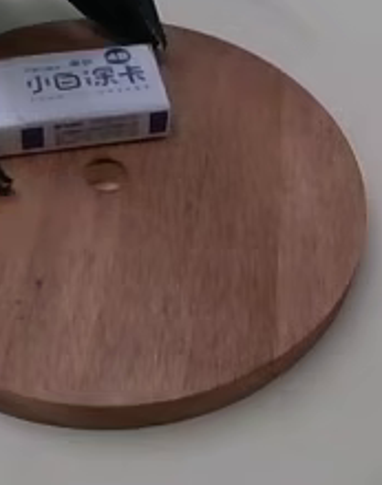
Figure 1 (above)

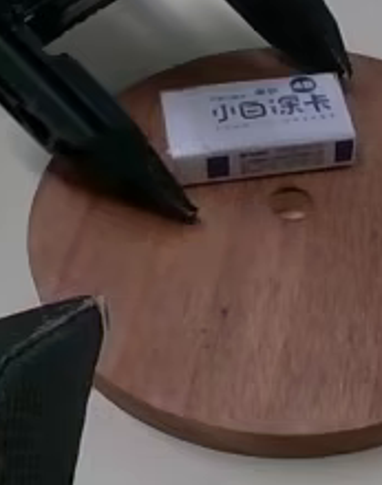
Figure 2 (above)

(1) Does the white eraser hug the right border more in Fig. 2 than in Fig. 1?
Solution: yes
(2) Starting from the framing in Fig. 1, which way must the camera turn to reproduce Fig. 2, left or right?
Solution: left
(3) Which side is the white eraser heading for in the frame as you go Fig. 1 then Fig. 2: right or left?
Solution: right
